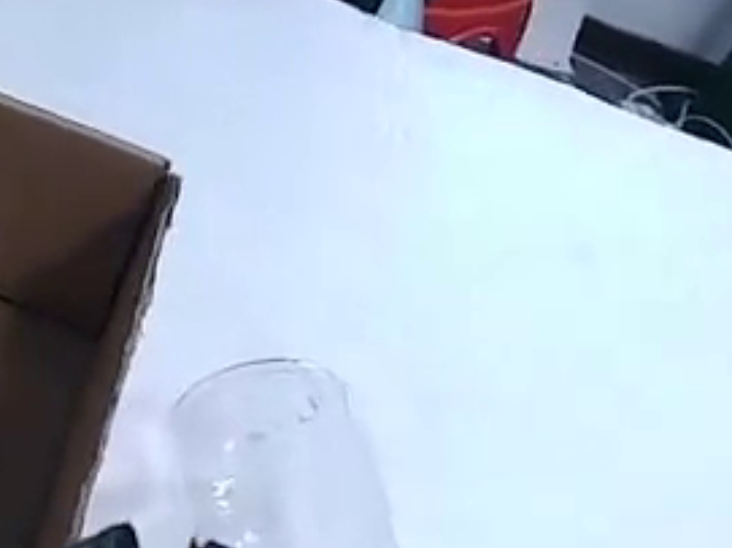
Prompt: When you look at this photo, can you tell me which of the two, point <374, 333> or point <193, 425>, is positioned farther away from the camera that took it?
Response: Point <374, 333>.

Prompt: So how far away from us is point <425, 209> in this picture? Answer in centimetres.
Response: 38.0 centimetres.

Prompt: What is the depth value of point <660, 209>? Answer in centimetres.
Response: 43.6 centimetres.

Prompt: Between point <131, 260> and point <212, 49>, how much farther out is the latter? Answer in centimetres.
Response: 13.6 centimetres.

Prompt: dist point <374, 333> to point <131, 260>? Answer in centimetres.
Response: 8.7 centimetres.

